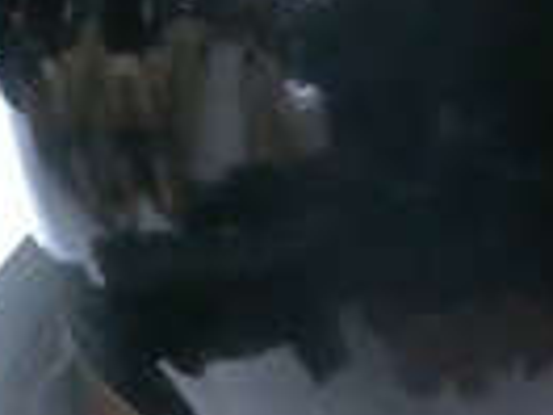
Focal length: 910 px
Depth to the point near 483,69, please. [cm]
4.3 cm

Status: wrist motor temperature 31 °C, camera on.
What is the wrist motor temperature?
The wrist motor temperature is 31 °C.

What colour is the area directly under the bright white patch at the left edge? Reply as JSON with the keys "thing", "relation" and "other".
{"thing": "grey area", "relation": "under", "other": "bright white patch"}

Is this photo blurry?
Yes, the photo is blurry.

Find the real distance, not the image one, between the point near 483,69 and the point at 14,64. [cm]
2.8 cm

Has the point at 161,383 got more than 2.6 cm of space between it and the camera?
Yes

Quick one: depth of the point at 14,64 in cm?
5.5 cm

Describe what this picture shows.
It is a view of a mostly dark, shiny-looking surface with beige and brownish patches that may be reflections.

